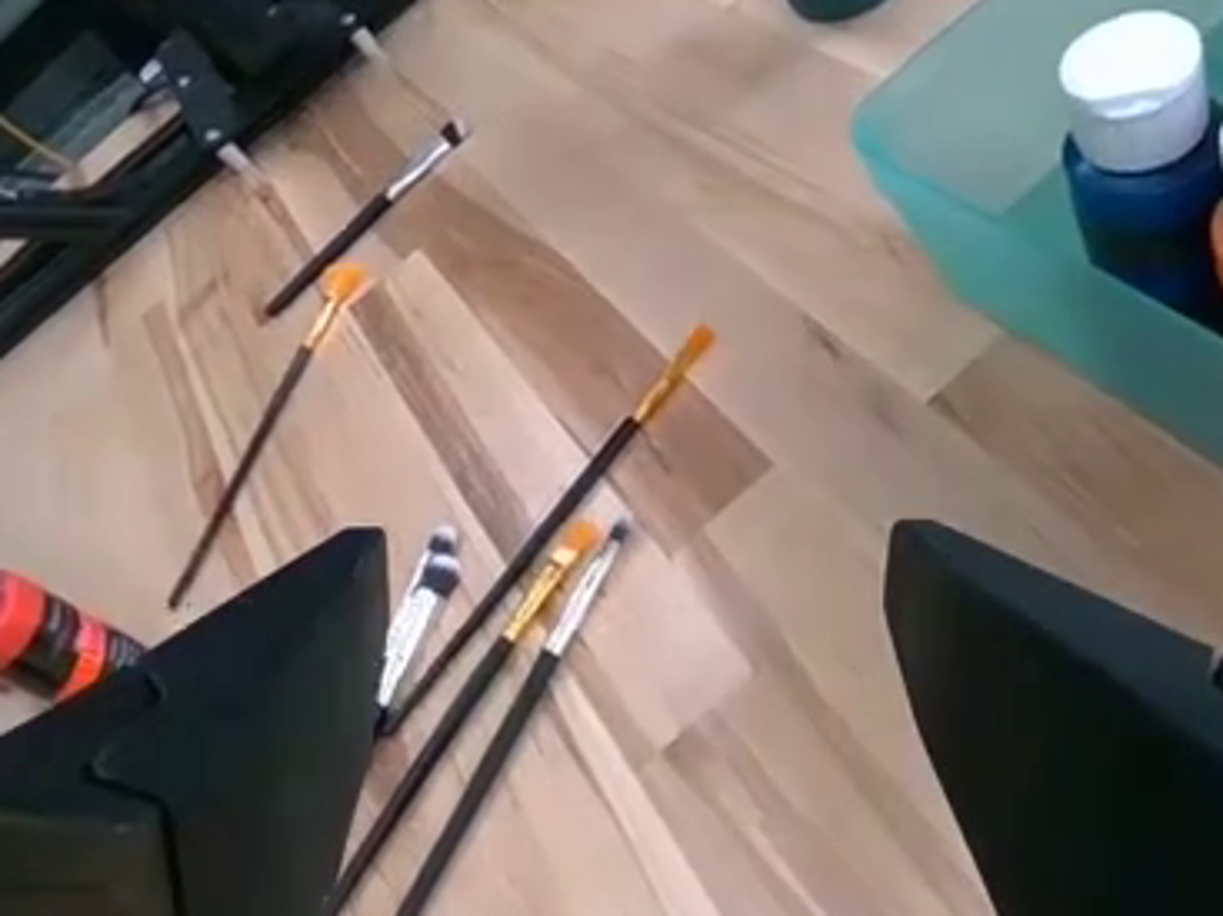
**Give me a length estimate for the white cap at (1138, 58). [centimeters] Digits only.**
3.3

